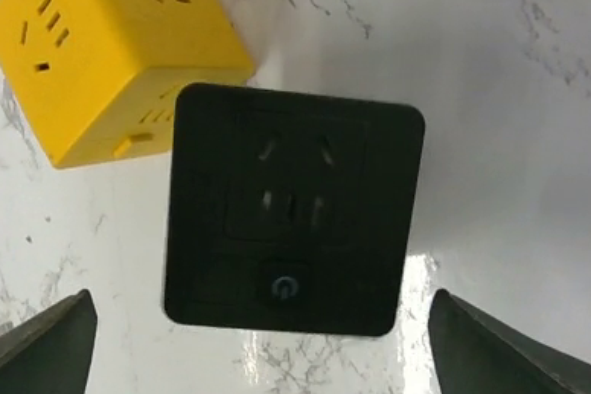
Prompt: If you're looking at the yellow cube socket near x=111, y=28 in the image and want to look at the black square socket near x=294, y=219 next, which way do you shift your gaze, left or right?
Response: right

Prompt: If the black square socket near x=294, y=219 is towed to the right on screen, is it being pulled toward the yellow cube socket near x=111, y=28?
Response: no

